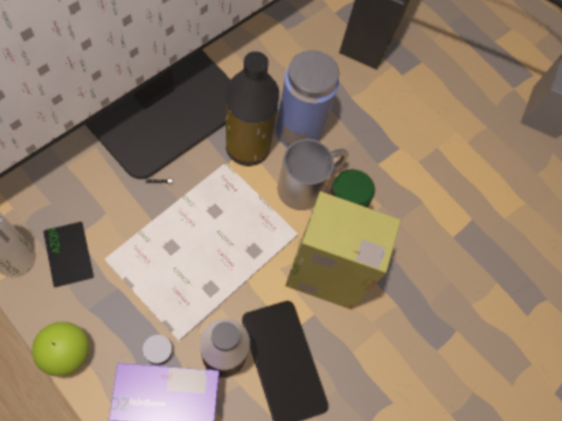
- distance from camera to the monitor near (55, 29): 60 centimeters
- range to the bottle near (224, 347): 59 centimeters
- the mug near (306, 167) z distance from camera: 84 centimeters
